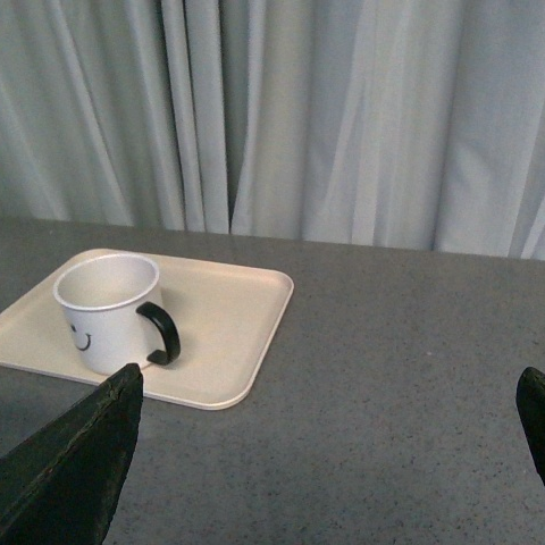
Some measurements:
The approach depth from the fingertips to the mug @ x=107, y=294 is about 31.4 cm.
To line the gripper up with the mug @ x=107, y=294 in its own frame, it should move 19.9 cm left and 17.6 cm down.
